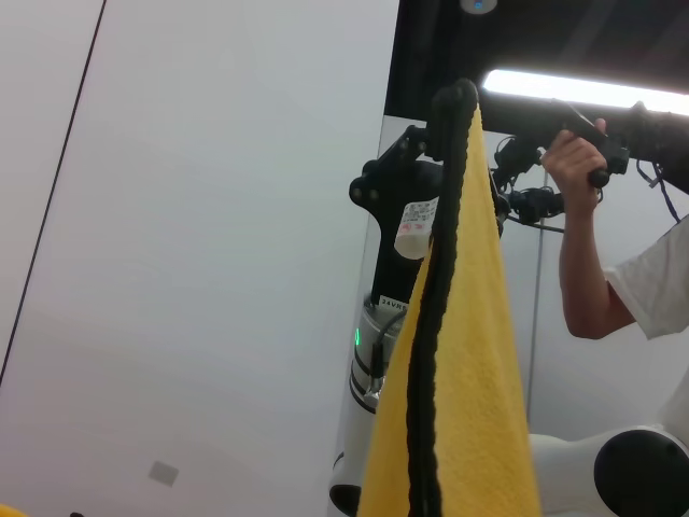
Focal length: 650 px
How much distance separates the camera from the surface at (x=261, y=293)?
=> 0.806 m
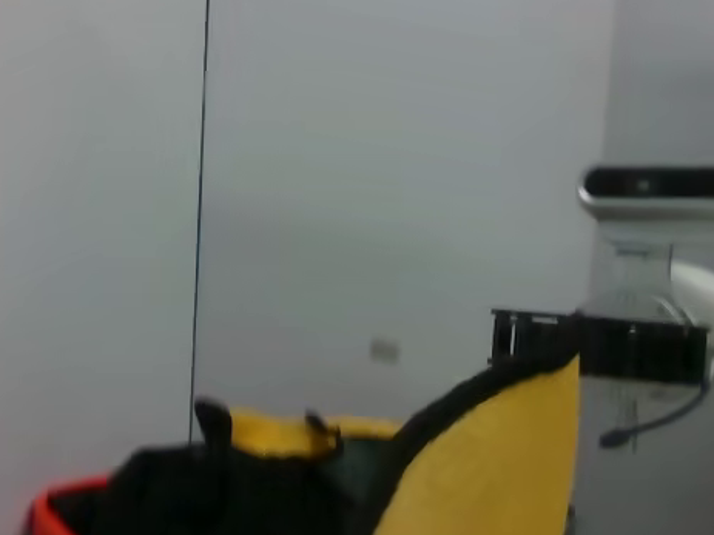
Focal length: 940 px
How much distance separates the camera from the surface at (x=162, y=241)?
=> 0.838 m
